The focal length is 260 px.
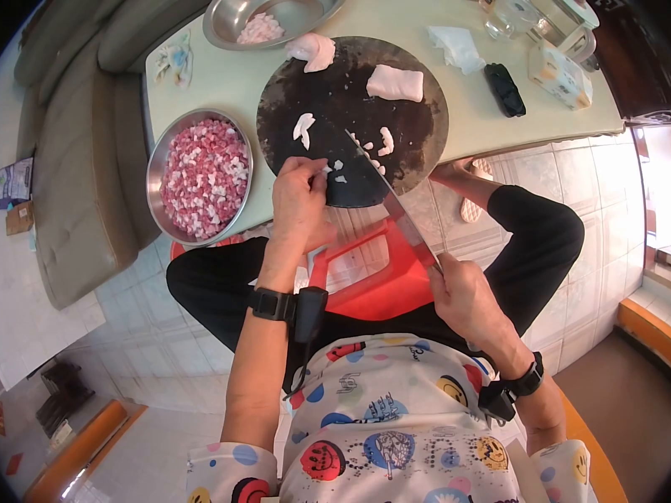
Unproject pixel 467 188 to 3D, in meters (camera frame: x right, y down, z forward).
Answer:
(0.319, -0.157, 0.556)

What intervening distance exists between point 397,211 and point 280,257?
0.674 meters

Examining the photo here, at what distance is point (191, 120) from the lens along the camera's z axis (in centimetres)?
42.3

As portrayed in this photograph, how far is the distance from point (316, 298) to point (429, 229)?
0.717m

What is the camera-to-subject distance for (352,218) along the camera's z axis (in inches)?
35.73

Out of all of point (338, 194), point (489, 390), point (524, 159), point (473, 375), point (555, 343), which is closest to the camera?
point (489, 390)

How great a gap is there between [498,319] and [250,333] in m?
0.289

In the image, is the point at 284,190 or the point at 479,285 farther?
the point at 284,190

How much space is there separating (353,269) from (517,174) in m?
0.763

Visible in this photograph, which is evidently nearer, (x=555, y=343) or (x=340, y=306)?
(x=340, y=306)

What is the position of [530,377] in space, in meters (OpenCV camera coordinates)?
(0.235, 0.147, 0.214)

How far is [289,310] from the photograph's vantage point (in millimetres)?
310

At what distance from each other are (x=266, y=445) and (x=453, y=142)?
1.706ft

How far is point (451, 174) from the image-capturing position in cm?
60.5

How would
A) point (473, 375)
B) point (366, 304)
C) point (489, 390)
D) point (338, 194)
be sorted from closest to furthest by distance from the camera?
point (489, 390)
point (473, 375)
point (338, 194)
point (366, 304)

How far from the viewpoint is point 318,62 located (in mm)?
343

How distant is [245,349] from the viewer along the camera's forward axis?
11.24 inches

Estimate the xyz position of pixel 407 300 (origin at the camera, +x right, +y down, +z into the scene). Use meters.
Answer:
(0.129, 0.087, 0.444)

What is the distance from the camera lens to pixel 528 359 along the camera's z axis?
221 mm

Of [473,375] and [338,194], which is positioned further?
[338,194]

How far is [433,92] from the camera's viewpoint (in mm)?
338

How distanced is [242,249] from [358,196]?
24.6cm

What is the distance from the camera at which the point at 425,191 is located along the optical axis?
0.859 metres
